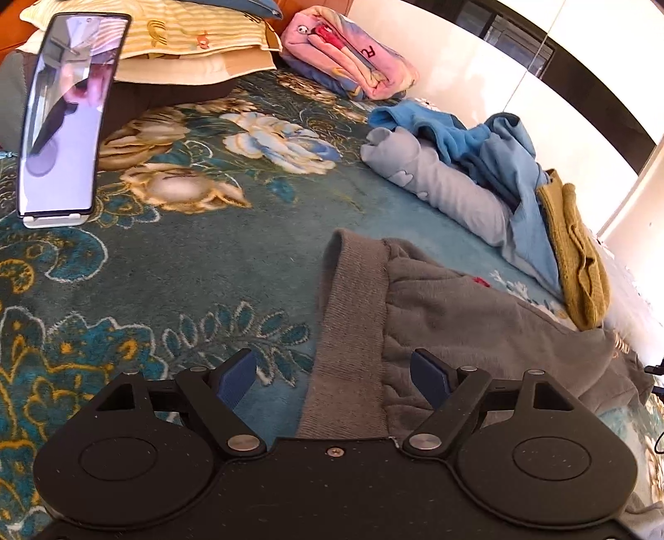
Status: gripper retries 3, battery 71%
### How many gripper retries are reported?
The status reports 3 gripper retries.

### How far does the flowered blanket located at column 187, row 266 sit from the point located at column 457, row 316? Give it in meters.
0.208 m

### What distance is the flowered blanket located at column 187, row 266 from the camera at? Give it in meters.
0.203 m

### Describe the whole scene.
A teal blanket with large flowers covers a wide surface, and a grey garment lies on it just beyond a black two-fingered gripper. A phone stands upright at the left, with striped and plain fabrics and a folded pink patterned cloth behind it. At the right are blue, pale grey and mustard fabrics, in front of glossy white panels with a dark band.

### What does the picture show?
A black gripper is in front of a grey garment lying on a floral blanket, with a phone and more folded fabrics around it.

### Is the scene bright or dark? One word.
Bright

